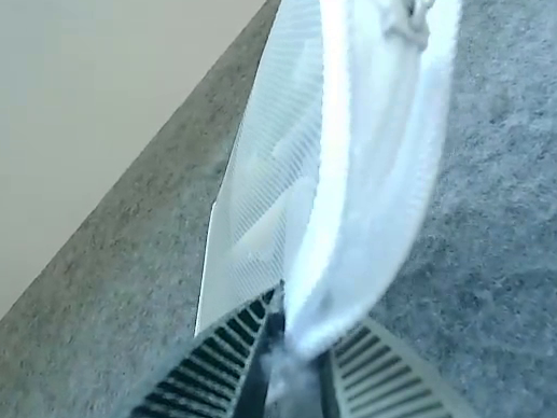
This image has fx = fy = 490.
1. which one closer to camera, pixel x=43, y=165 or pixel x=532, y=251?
pixel x=532, y=251
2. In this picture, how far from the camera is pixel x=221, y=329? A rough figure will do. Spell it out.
eleven centimetres
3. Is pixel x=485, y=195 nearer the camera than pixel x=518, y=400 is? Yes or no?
no
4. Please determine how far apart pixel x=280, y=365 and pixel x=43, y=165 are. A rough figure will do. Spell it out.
forty centimetres
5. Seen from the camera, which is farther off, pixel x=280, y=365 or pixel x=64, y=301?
pixel x=64, y=301
